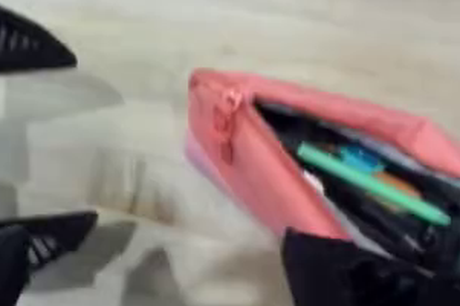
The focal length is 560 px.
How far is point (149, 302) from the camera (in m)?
0.433
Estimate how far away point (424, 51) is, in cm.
42.0
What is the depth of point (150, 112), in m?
0.454
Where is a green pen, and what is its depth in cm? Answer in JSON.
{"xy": [314, 155], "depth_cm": 37.7}
